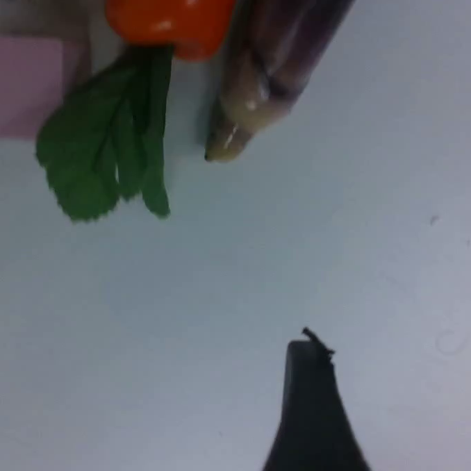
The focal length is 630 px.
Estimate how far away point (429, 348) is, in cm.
24.5
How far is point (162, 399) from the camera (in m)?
0.262
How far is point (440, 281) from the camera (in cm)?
24.0
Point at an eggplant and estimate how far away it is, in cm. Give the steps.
Position in the image: (301, 3)
Edge pixels: (242, 41), (309, 77)
Apparent span = √((309 - 242)² + (77 - 41)²) = 76 px
Actual span ≈ 2.5 cm
Depth = focal length · actual span / apparent span = 630 · 2.5 / 76 = 20.7 cm
